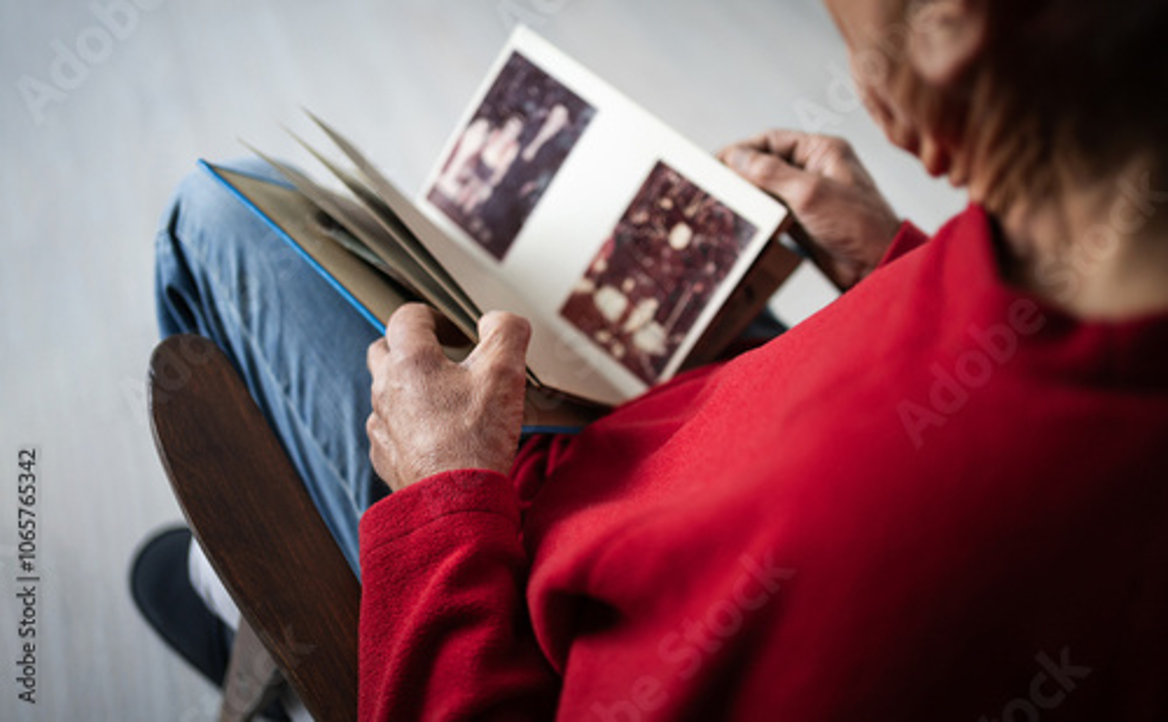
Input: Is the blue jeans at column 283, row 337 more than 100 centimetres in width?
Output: no
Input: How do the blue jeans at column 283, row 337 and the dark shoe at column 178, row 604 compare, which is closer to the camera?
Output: blue jeans
